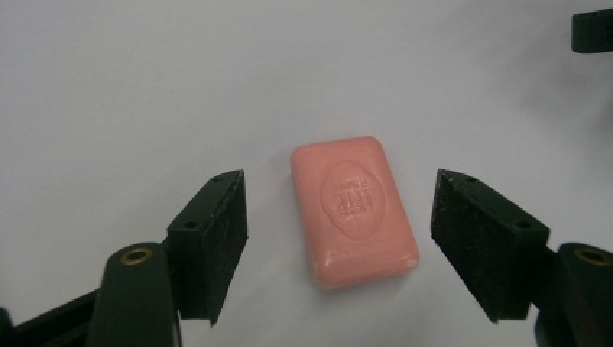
Question: Can I get the width of the pink soap bar? A rough figure will do. Reply in plain English.
Answer: Side to side, the width of the pink soap bar is about 5 centimetres.

Question: What is the longest measurement of the pink soap bar? A rough figure will do. Reply in plain English.
Answer: From one end to the other, the pink soap bar is roughly 8 centimetres.

Question: What's the camera's distance to the pink soap bar? A rough figure will do. Reply in plain English.
Answer: The camera's distance to the pink soap bar comes out to 15 centimetres.

